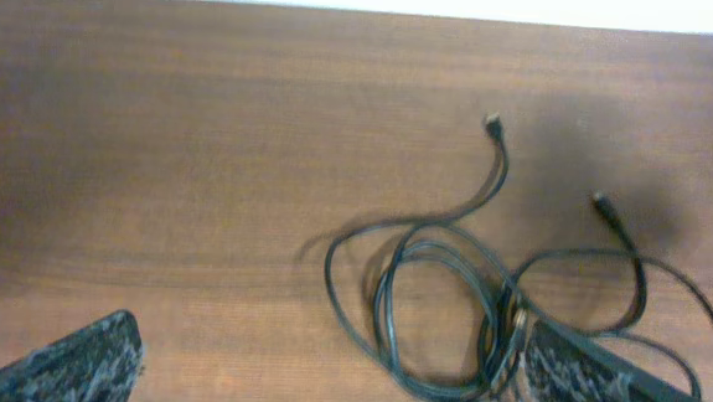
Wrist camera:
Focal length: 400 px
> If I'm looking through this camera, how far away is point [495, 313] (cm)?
Roughly 38.4 cm
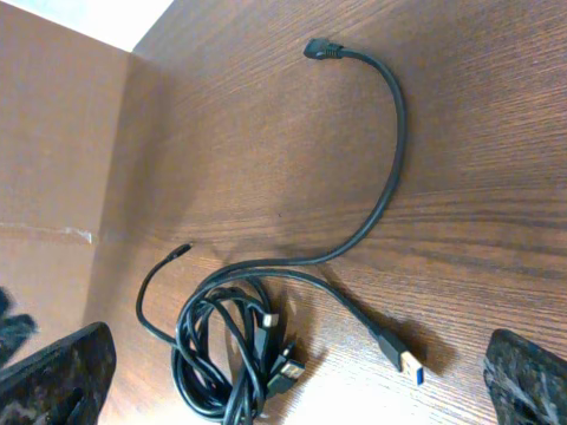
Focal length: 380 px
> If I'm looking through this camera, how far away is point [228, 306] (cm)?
Roughly 35.4 cm
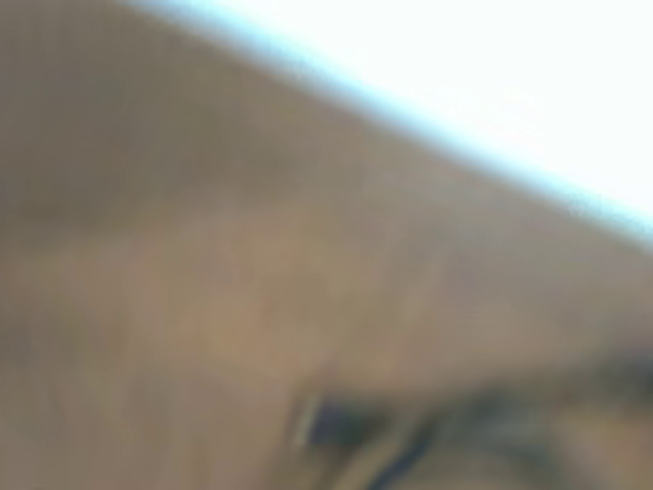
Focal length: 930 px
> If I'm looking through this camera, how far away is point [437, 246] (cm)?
Roughly 37.6 cm
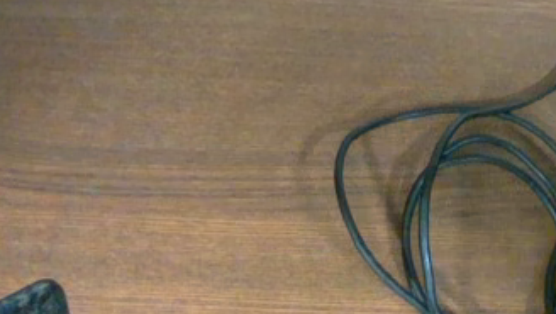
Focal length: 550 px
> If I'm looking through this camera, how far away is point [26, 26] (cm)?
Roughly 43.4 cm
